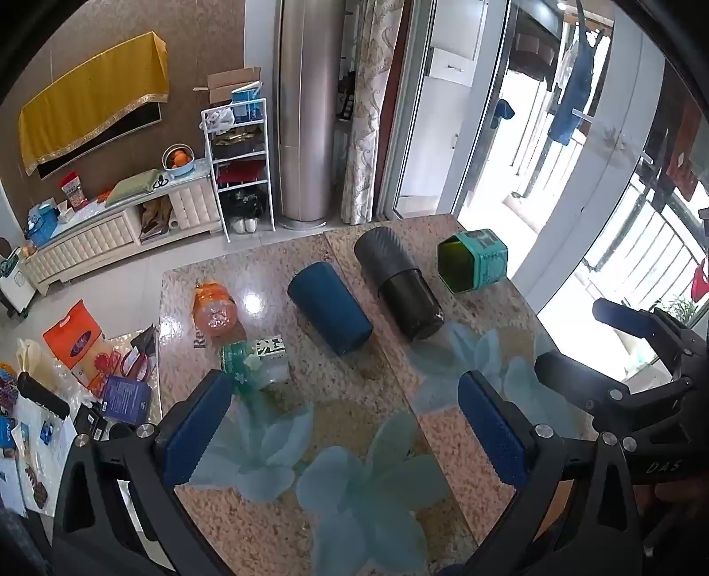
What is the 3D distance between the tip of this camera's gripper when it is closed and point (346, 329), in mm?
212

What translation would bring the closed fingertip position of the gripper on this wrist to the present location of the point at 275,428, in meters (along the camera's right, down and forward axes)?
(-0.092, 0.133, 0.176)

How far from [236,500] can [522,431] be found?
1.077ft

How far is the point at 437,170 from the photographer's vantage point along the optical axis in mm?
1749

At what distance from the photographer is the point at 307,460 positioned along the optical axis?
286 mm

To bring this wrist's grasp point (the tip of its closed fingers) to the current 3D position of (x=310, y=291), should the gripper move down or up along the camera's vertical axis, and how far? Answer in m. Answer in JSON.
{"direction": "up", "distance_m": 0.040}

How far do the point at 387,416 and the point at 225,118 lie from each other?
1473mm

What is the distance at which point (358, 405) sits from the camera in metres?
0.337

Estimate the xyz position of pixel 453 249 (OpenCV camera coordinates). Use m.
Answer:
(0.179, -0.079, 0.439)

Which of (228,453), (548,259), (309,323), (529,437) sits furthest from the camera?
(548,259)

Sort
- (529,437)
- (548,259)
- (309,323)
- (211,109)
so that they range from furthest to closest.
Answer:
(211,109)
(548,259)
(309,323)
(529,437)

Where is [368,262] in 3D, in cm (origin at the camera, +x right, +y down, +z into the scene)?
(3.1, -5.1, 42.3)

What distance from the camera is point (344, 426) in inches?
12.51

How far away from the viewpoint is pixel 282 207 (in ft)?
5.639

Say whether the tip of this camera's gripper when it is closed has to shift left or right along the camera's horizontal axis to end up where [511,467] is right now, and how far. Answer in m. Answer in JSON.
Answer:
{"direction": "right", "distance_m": 0.052}

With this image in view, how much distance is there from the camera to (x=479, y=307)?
460mm

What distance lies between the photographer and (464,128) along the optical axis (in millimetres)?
940

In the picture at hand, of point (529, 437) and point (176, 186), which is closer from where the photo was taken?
point (529, 437)

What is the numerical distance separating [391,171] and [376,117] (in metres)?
0.424

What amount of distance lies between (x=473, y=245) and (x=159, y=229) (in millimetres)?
1879

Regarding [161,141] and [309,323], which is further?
[161,141]

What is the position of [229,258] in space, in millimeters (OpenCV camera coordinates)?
(-227, -69, 480)

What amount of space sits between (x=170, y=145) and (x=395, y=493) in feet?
6.647

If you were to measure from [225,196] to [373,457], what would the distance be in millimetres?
1678

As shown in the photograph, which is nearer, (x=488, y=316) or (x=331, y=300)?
(x=331, y=300)

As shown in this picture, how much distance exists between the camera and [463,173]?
3.472 ft

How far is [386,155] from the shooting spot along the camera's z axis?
155.7cm
